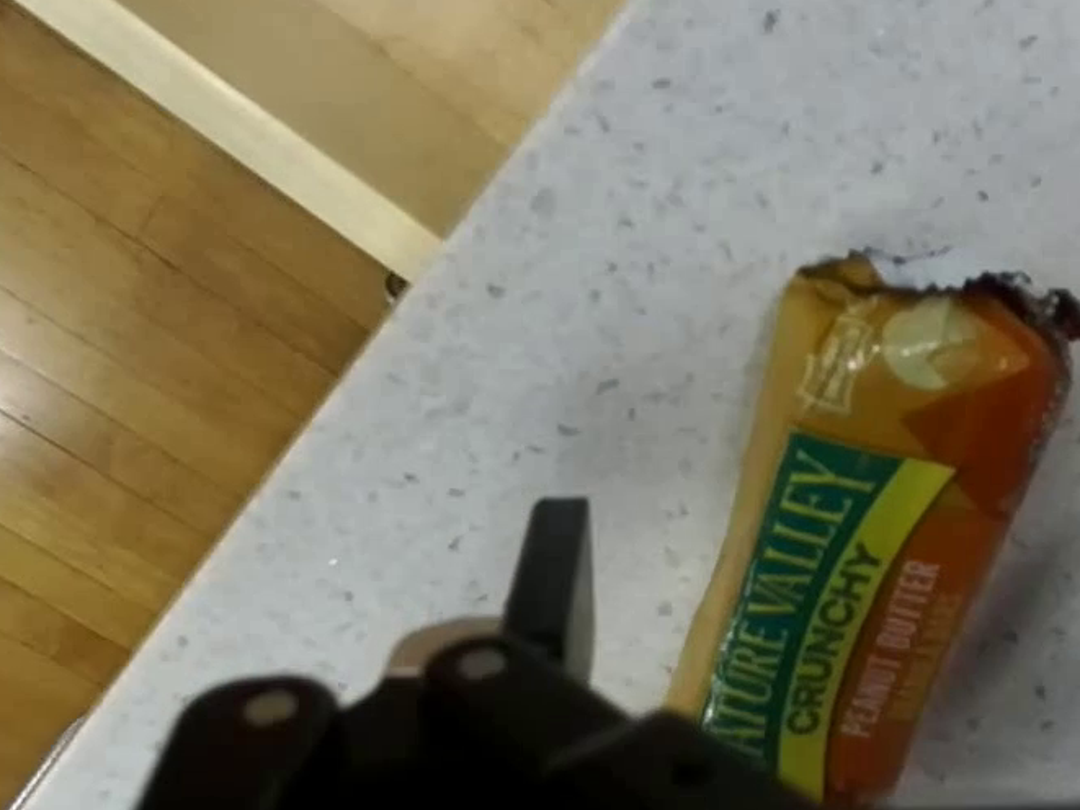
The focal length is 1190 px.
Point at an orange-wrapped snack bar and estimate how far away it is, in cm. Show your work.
Location: (914, 371)
Edge pixels: (746, 458), (989, 566)
Apparent size = sqrt((989 - 746)^2 + (566 - 458)^2) = 266 px
Real size: about 4.0 cm
Depth = focal length * real size / apparent size = 1190 * 4.0 / 266 = 17.9 cm
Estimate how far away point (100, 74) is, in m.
1.01
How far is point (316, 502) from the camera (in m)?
0.20
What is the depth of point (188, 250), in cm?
108.1
